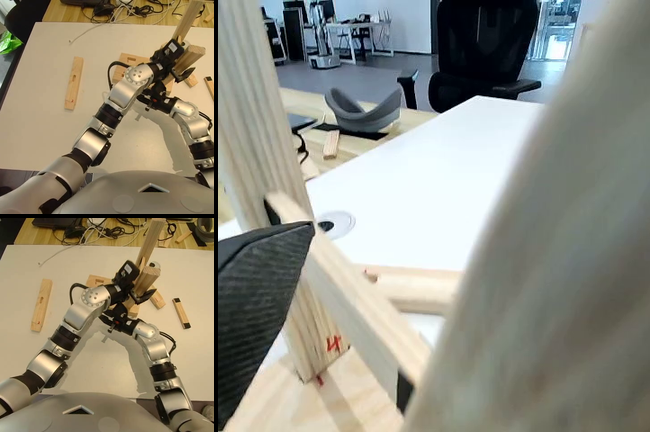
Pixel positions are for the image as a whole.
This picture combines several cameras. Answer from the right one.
> From the camera, how far is the spot at pixel x=234, y=74 in cm? Reply in plain English.
Its depth is about 11.6cm.
> How far away does the spot at pixel x=519, y=391 sit from the point where this was shot in cm? Reply in plain English.
I'd say 7.5cm.
> Estimate depth: the spot at pixel x=557, y=378. Give it in cm. Reply in plain English.
Estimated at 7.0cm.
> depth of the spot at pixel x=269, y=275
Give it in cm. Reply in plain English.
Looks like 6.9cm.
> Next: the spot at pixel x=265, y=287 or the spot at pixel x=245, y=130, which is closer to the camera? Reply in plain English.
Should be the spot at pixel x=265, y=287.
> how far is it the spot at pixel x=245, y=130 to the spot at pixel x=269, y=275
Give it in cm. Reply in plain English.
8.8cm or so.
